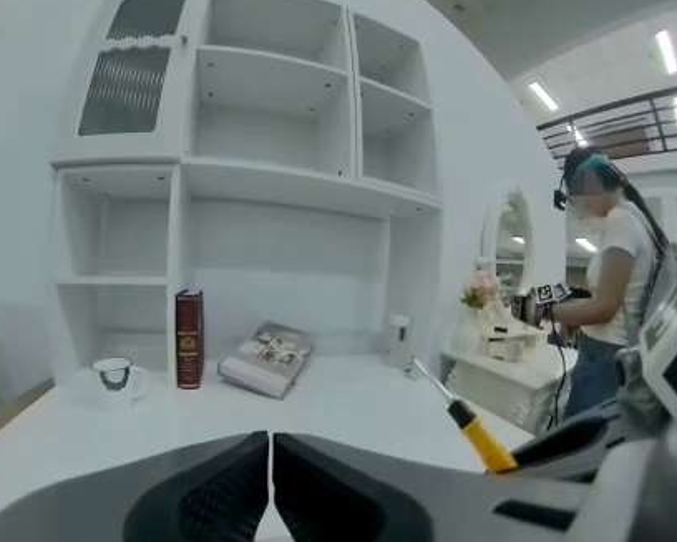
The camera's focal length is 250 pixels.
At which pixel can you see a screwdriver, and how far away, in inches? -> [470, 431], 6.4 inches
